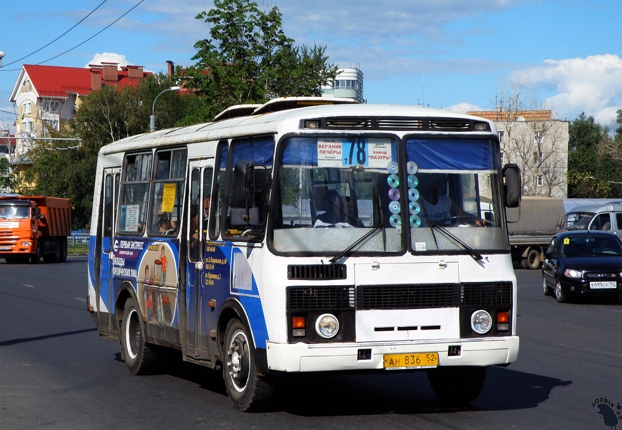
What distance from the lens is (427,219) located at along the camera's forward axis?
7242 mm

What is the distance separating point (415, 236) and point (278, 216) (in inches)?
46.4

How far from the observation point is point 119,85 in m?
79.6

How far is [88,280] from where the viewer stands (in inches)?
456

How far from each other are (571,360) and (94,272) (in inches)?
251

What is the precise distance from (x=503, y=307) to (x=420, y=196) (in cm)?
119

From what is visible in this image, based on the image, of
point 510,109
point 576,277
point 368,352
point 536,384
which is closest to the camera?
point 368,352

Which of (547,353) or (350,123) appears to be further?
(547,353)

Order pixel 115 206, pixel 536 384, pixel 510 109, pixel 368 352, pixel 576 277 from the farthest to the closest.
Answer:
pixel 510 109 → pixel 576 277 → pixel 115 206 → pixel 536 384 → pixel 368 352

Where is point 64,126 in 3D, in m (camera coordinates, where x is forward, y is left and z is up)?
(78.69, 23.02, 8.30)

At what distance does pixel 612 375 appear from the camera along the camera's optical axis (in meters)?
9.57

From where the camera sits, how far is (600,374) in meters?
9.66

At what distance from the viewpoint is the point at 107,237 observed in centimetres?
1105

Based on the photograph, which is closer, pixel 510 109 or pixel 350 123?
pixel 350 123

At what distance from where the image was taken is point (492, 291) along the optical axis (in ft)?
23.7

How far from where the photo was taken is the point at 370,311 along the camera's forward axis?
6906mm

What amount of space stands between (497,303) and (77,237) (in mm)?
46773

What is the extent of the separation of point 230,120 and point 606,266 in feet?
41.3

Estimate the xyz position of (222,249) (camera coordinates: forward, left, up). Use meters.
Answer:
(7.92, 0.83, -0.33)

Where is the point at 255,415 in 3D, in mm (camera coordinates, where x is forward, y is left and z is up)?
(7266, 482, -1725)

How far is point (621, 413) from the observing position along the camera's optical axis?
295 inches

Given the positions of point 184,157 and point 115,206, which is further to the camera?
point 115,206

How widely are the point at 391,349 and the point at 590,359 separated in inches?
196
